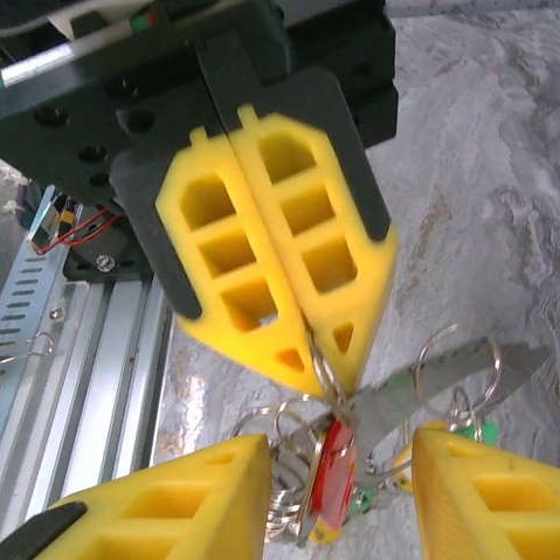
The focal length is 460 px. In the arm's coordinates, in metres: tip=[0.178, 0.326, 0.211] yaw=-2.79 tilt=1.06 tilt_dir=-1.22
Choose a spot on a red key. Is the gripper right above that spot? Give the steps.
Red key: at (341, 443)
Where the gripper would land: (342, 469)
Error right in the image ≈ 0.000 m
Error up in the image ≈ 0.005 m
Image right, in the arm's axes = (cos(yaw), sin(yaw)) = (cos(-2.79), sin(-2.79)) = (-0.939, -0.344)
Image up, in the arm's axes = (-sin(yaw), cos(yaw)) = (0.344, -0.939)
Move = error right * image right + error up * image up = 0.000 * (-0.939, -0.344) + 0.005 * (0.344, -0.939) = (0.002, -0.005) m
Target = tip + move = (0.178, 0.326) + (0.002, -0.005) = (0.180, 0.321) m
Distance to move = sqrt(0.002^2 + (-0.005)^2) = 0.005 m
Lined up (within 0.02 m)? 0.005 < 0.02, so yes
